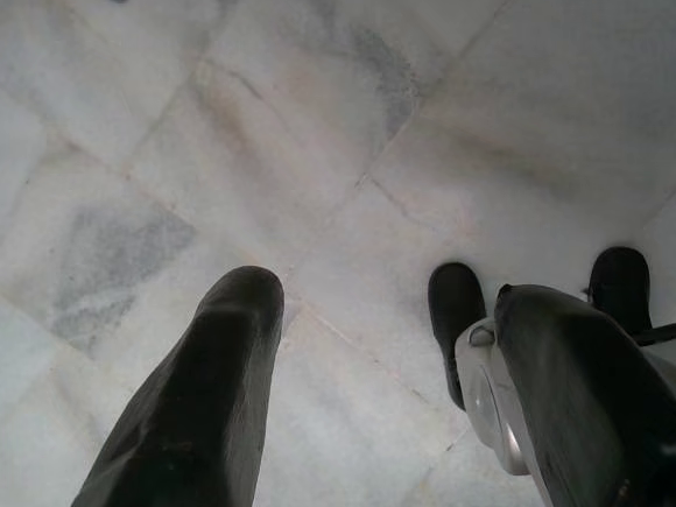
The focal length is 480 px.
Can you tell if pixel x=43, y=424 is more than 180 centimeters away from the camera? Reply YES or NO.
NO.
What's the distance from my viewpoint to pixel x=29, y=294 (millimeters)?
713 millimeters.
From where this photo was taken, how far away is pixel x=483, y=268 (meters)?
0.626 meters.
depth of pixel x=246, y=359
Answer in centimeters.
6.9 centimeters.
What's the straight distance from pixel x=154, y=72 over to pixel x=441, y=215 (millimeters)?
447 millimeters.
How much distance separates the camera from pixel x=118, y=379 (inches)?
27.8 inches.
